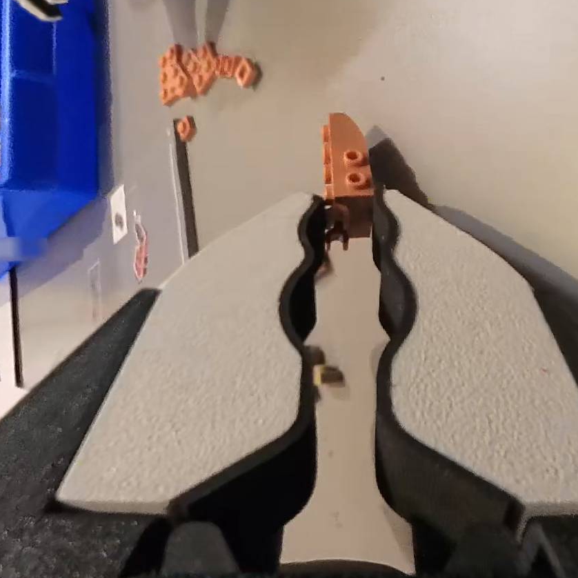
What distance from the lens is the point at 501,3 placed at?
0.119 metres

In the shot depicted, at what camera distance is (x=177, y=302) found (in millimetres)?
94

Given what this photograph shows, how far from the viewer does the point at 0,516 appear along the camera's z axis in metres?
0.067

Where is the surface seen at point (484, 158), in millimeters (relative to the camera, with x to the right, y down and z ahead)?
(46, -31, 123)

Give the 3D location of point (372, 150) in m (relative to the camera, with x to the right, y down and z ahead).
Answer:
(0.024, -0.040, 0.153)

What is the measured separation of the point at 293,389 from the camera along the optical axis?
78 millimetres

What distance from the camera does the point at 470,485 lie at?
65mm

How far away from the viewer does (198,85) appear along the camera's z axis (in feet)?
0.757

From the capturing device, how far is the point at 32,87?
0.304 metres

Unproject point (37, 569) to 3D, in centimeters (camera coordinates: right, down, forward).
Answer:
(-2.5, 2.8, 6.2)

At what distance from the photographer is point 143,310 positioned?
9.3cm

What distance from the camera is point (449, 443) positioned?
6.9 centimetres
